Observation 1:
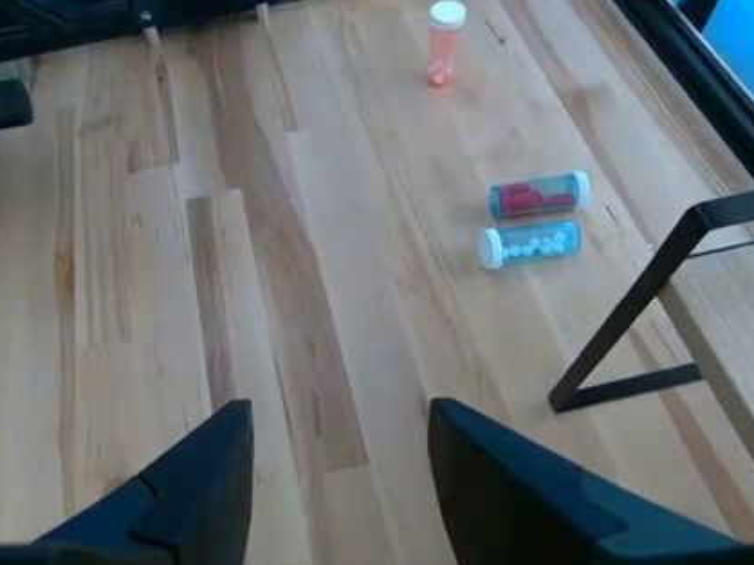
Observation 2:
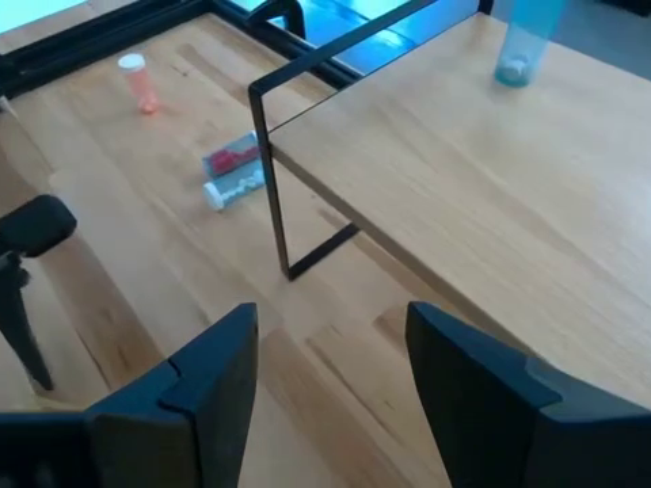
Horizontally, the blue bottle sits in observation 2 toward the right.
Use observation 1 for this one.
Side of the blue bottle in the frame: right.
